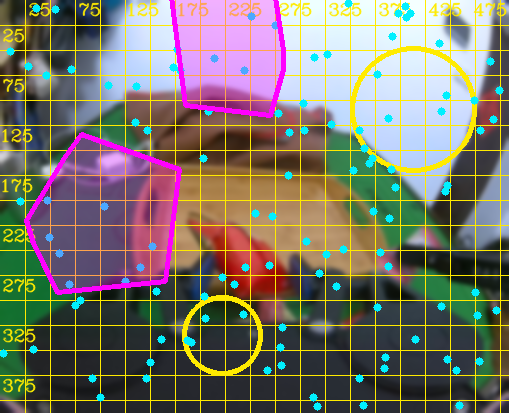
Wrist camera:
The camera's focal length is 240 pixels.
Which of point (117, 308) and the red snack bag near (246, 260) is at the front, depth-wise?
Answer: Point (117, 308).
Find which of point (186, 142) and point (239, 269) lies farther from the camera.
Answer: Point (186, 142).
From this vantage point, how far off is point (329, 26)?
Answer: 66.1 cm.
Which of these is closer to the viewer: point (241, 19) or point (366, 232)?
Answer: Point (366, 232).
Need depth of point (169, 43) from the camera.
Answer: 66.3 cm.
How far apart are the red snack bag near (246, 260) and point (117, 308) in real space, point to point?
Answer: 8.7 cm.
